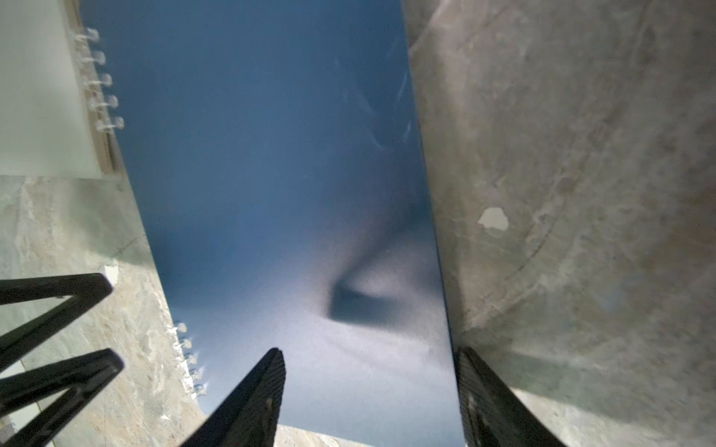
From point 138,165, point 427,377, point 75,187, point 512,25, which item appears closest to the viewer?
point 512,25

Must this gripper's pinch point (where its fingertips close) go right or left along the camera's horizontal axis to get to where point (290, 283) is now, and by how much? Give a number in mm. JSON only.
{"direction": "left", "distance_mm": 34}

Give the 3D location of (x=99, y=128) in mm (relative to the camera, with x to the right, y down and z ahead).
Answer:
(-146, -48, 139)

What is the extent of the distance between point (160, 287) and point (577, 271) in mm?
212

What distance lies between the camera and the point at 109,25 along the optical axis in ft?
0.378

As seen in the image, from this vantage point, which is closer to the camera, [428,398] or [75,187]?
[428,398]

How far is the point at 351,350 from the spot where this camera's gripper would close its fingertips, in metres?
0.022

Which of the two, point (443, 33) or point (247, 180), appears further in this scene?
point (247, 180)

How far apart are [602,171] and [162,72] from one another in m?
0.167

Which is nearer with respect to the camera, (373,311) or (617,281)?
(617,281)

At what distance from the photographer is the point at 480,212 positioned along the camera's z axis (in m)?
0.085

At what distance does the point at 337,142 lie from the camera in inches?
3.56

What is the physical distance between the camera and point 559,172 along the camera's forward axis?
0.244 ft

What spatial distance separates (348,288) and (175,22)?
0.406ft

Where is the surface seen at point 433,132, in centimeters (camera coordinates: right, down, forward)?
(2.4, -2.7, 8.4)

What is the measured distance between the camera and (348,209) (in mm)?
97

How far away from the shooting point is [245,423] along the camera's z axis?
0.074 metres

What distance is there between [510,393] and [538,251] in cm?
4.1

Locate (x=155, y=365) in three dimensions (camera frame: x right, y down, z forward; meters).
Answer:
(-0.151, 0.098, 0.183)

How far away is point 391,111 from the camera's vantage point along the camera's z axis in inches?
3.27

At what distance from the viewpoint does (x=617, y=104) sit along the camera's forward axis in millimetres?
68

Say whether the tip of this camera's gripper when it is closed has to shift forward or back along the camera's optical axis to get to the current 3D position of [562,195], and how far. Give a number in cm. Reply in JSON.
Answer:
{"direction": "back", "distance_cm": 2.0}

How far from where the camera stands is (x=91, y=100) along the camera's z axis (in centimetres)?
13.4

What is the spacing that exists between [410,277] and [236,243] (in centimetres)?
8.2

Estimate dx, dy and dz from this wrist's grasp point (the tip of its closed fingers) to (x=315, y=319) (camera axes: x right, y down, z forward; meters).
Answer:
(-0.023, -0.007, 0.023)

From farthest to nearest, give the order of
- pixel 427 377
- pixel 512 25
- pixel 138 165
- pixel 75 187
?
pixel 75 187 > pixel 138 165 > pixel 427 377 > pixel 512 25

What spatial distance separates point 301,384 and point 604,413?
125 millimetres
